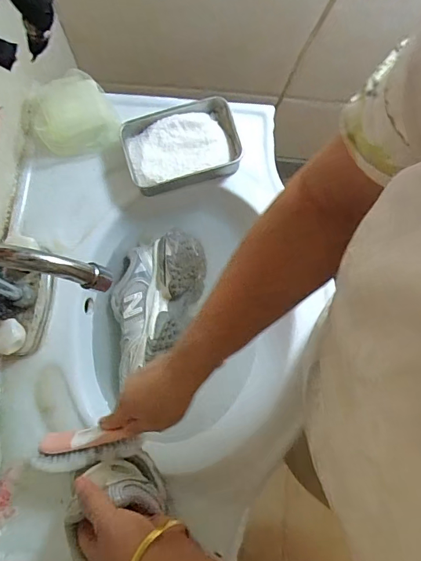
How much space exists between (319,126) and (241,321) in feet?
2.254

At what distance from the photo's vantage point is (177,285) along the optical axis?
21.66 inches

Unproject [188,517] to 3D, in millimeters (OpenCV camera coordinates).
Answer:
(-24, 266, 474)

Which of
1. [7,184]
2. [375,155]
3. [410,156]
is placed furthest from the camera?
[7,184]

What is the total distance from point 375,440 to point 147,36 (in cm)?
71.8

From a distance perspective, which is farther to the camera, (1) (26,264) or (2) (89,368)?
(2) (89,368)

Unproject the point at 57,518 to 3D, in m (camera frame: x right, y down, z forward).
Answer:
(-0.172, 0.268, 0.477)

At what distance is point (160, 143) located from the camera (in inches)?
21.66

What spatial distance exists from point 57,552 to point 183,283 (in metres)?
0.337

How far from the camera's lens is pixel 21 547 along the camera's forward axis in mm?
470

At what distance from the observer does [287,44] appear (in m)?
0.692

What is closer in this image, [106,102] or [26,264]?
[26,264]

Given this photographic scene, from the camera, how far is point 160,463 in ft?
1.619

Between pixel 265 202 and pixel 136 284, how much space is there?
20.2 centimetres

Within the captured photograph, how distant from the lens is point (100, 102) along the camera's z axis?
564mm

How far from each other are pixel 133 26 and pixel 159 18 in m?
0.046

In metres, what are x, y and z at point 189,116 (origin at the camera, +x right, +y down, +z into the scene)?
(-0.027, -0.214, 0.549)

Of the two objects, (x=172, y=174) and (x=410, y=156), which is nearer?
(x=410, y=156)

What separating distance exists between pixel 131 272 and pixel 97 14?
0.420 meters

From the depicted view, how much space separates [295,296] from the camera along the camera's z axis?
35.4 centimetres

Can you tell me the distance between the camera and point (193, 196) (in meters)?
0.572

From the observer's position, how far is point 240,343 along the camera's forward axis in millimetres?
369

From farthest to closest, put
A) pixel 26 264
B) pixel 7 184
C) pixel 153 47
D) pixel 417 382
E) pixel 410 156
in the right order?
pixel 153 47
pixel 7 184
pixel 26 264
pixel 410 156
pixel 417 382
